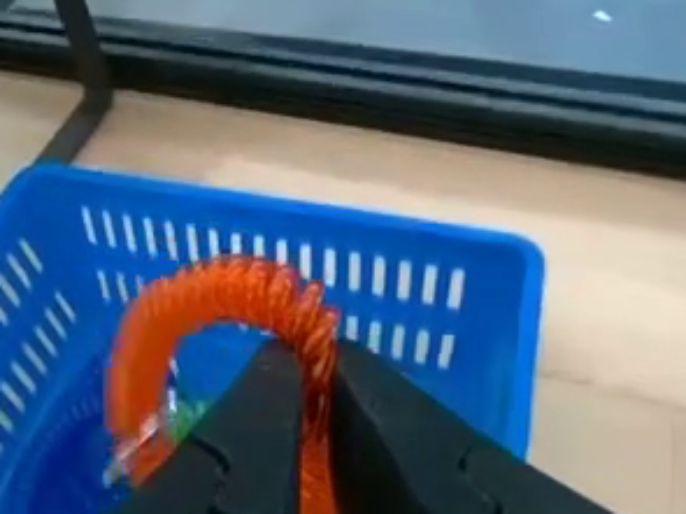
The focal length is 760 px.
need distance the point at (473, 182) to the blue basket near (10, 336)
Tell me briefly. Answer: Around 176 millimetres.
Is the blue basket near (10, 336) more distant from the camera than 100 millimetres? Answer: Yes
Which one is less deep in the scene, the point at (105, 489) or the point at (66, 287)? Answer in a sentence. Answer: It looks like the point at (105, 489) is nearer.
